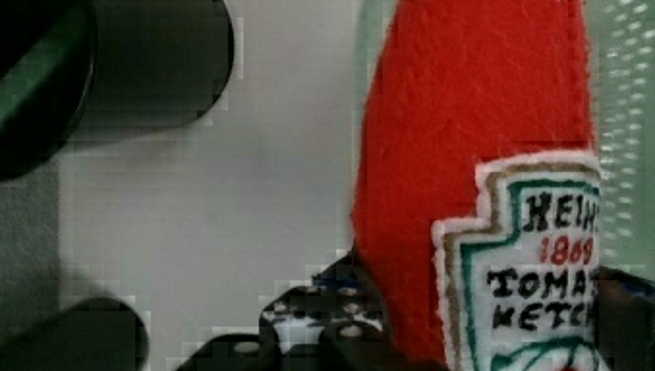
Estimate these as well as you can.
A string stretched from the Ketchup @ x=474, y=134 to the point at x=87, y=333 would measure 265 millimeters.
Between the Ketchup @ x=474, y=134 and the point at x=254, y=302, the one closer to the camera is the Ketchup @ x=474, y=134.
The point at x=89, y=267 is at a depth of 331 millimeters.
Taking depth into account, the point at x=323, y=31 and the point at x=433, y=337 are 235 millimeters apart.
Comparing the point at x=323, y=31 with the point at x=426, y=136, the object at greater depth is the point at x=323, y=31.
The estimated depth of the point at x=561, y=51 from the camera is 136 millimeters.
From where the picture was taken, the point at x=87, y=333 is about 326 millimeters away.
